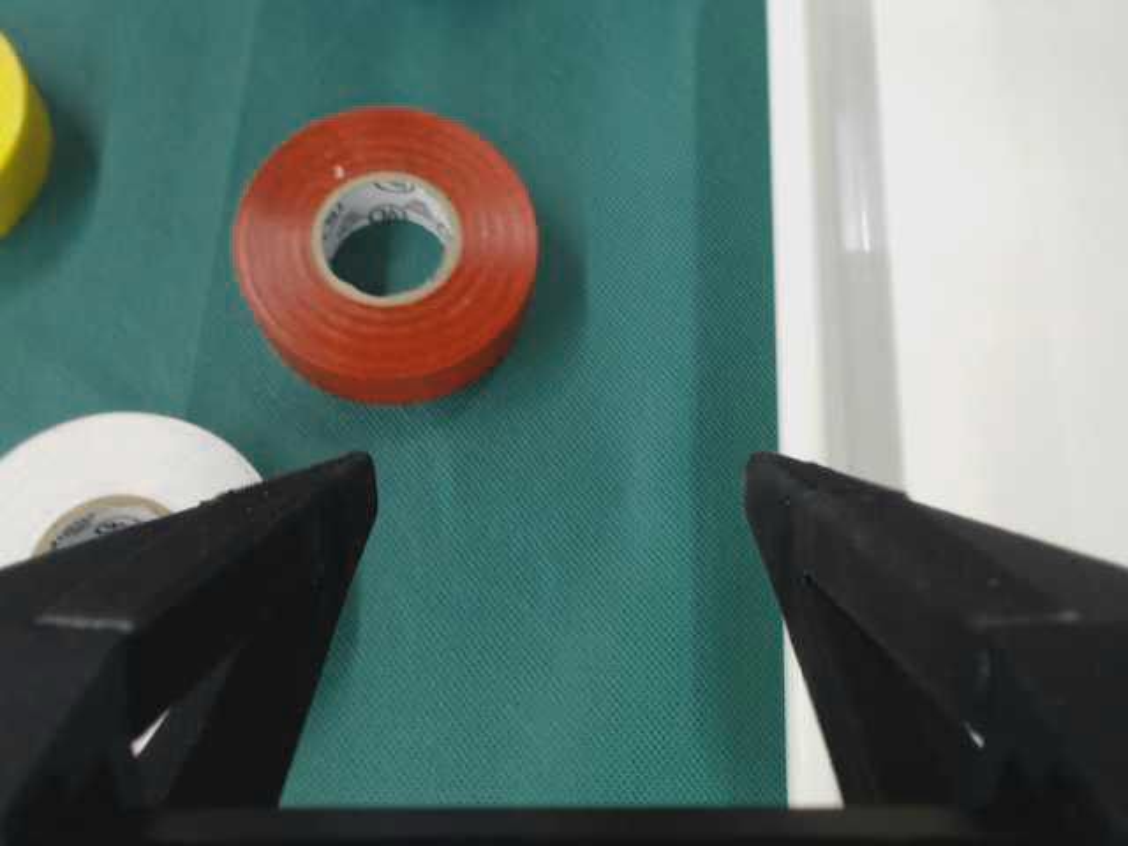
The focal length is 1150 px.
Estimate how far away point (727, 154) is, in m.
0.32
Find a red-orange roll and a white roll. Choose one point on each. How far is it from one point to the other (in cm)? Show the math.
Red-orange roll: pixel (478, 284), depth ≈ 27.6 cm
White roll: pixel (106, 466), depth ≈ 25.5 cm
Gap in the image plane ≈ 9.2 cm
Depth gap = 27.6 - 25.5 = 2.1 cm
Straight-line distance = √(gap in the image plane² + depth gap²) = √(9.2² + 2.1²) = 9.4 cm
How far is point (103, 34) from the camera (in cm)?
31.5
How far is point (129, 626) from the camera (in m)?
0.09
